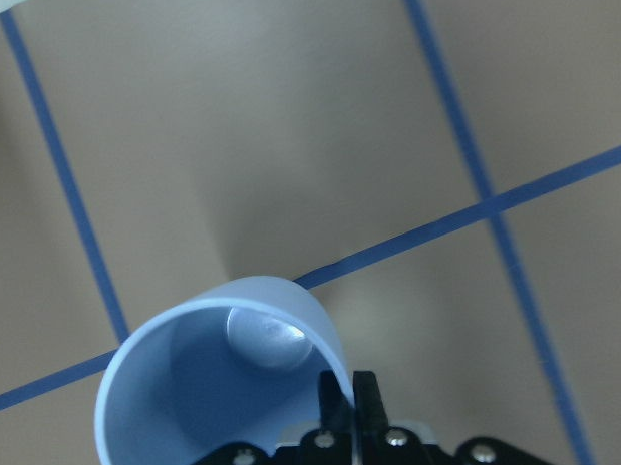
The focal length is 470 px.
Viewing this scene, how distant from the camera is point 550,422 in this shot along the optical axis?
303mm

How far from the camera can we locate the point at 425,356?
30.8 centimetres

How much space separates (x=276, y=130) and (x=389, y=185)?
0.08 metres

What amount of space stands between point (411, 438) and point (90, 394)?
0.924ft

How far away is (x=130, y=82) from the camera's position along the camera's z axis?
0.32 meters

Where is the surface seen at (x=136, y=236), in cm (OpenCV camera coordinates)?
(-12.0, 0.2, 32.1)

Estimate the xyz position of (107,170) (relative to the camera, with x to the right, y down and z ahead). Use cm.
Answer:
(-14.0, -4.3, 32.0)

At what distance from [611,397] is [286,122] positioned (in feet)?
0.91

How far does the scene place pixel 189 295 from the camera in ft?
1.05

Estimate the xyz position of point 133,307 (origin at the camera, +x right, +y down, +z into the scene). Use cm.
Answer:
(-12.2, 5.2, 32.2)

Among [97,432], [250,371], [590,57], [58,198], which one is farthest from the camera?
[58,198]

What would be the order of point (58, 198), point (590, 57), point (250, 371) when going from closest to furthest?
point (250, 371) → point (590, 57) → point (58, 198)

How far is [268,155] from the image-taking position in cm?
31.2

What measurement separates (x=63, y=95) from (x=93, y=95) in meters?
0.02

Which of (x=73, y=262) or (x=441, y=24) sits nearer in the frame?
(x=441, y=24)

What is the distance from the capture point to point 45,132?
1.056ft

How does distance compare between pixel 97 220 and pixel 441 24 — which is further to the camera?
pixel 97 220

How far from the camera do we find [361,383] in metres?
0.15

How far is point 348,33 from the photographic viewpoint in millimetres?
306

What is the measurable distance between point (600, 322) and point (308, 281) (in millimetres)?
190

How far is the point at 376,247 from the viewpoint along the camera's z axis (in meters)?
0.31

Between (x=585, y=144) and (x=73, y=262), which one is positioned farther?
(x=73, y=262)

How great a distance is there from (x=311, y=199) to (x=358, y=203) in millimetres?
31
